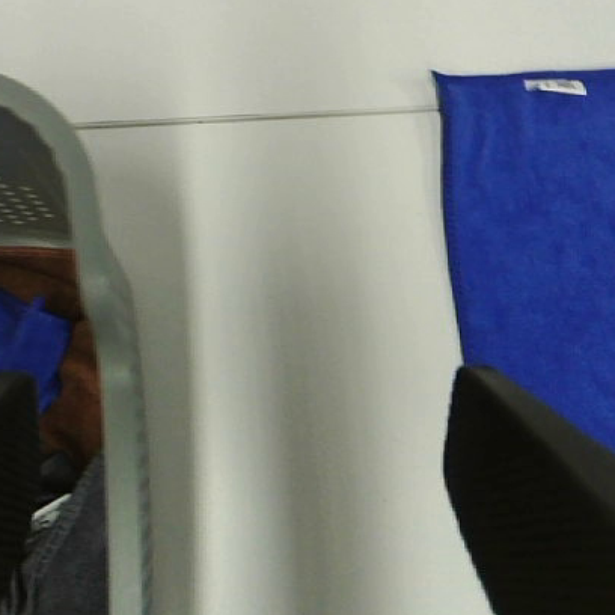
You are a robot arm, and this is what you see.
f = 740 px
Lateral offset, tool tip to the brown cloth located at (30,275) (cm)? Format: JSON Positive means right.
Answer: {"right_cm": -10.7}
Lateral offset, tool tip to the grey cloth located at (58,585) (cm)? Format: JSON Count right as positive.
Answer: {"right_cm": -7.5}
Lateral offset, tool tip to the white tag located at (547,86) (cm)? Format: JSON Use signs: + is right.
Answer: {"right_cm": 18.7}
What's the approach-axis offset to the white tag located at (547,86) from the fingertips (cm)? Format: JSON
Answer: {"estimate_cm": 34.3}
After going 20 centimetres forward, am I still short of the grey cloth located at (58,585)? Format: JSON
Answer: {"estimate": false}
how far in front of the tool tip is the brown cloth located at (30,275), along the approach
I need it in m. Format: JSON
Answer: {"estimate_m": 0.256}
